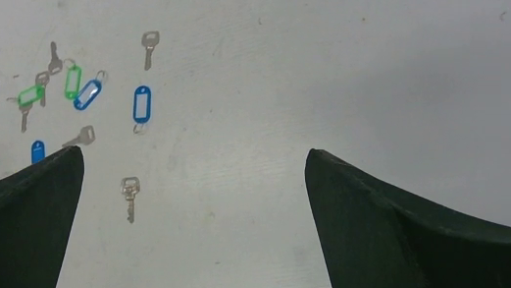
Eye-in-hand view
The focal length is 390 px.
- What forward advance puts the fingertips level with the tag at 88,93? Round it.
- Approximately 0.27 metres.
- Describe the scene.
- Several metal keys and some blue and green key tags are scattered on the left side of a pale, scuffed surface. Two dark gripper fingers reach in from the bottom of the view. The right side of the surface is mostly empty.
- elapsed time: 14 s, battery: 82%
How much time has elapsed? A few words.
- 14 seconds
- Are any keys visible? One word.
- Yes
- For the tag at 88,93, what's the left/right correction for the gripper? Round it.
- 0.15 metres to the left.
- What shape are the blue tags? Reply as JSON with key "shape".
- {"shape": "rounded rectangle"}
